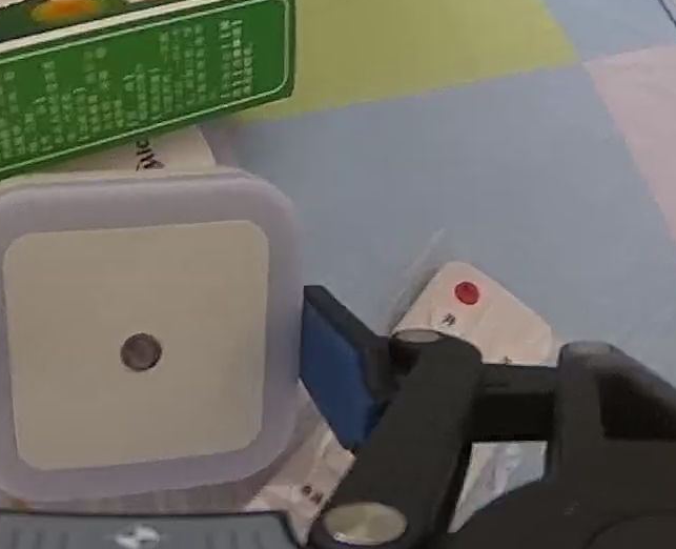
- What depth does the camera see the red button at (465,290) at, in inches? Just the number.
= 8.5
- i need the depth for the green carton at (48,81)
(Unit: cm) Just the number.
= 15.1
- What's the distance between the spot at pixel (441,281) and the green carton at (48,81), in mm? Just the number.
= 116
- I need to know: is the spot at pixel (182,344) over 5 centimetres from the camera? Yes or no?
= Yes.
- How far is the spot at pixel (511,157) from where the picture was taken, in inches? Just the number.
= 9.9
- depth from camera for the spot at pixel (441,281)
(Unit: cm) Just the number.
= 21.4
